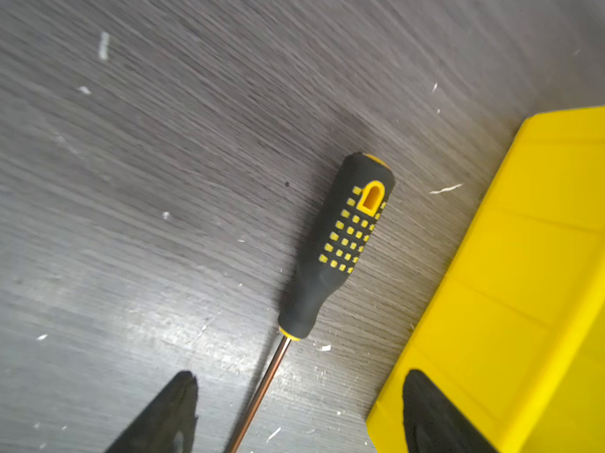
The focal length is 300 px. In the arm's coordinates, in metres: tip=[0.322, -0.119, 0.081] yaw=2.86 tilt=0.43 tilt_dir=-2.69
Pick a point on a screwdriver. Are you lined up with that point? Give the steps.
Screwdriver: pixel (362, 186)
Where the gripper would land: (243, 302)
Gap right in the image ≈ 0.049 m
Gap up in the image ≈ 0.057 m
Image right, in the arm's axes = (cos(yaw), sin(yaw)) = (cos(2.86), sin(2.86)) = (-0.961, 0.278)
Image up, in the arm's axes = (-sin(yaw), cos(yaw)) = (-0.278, -0.961)
Move = gap right × image right + gap up × image up = 0.049 × (-0.961, 0.278) + 0.057 × (-0.278, -0.961) = (-0.063, -0.041) m
Target = tip + move = (0.322, -0.119) + (-0.063, -0.041) = (0.259, -0.160) m
Length of the move = √((-0.063)² + (-0.041)²) = 0.075 m
Lined up (within 0.02 m)? 0.075 ≥ 0.02, so no
